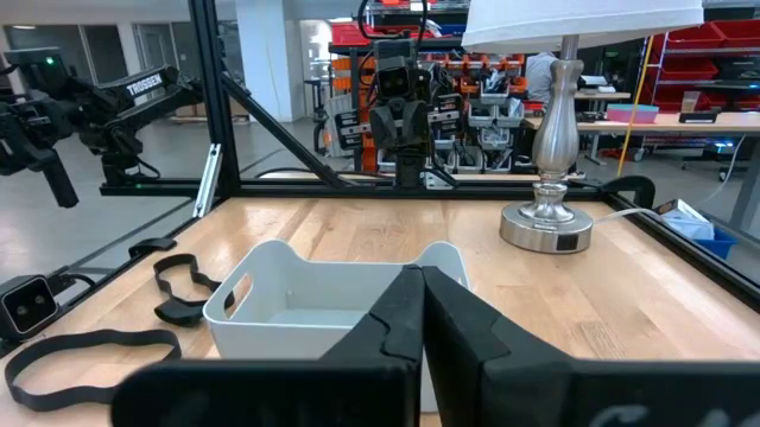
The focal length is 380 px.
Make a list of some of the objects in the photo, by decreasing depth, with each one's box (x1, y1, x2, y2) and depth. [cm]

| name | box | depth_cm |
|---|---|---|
| red storage bin | [660, 58, 718, 81] | 356.6 |
| red storage bin | [641, 85, 710, 113] | 355.9 |
| red storage bin | [653, 23, 726, 56] | 351.8 |
| red storage bin | [331, 23, 375, 46] | 250.4 |
| white plastic bin | [456, 146, 484, 174] | 233.7 |
| pink plastic container | [607, 104, 659, 123] | 214.4 |
| white plastic bin | [495, 98, 525, 128] | 211.6 |
| blue bin | [695, 228, 737, 260] | 188.5 |
| silver table lamp | [463, 0, 703, 254] | 52.3 |
| white plastic bin | [203, 240, 469, 412] | 39.8 |
| black strap | [153, 254, 235, 327] | 38.2 |
| black strap | [5, 330, 182, 412] | 29.3 |

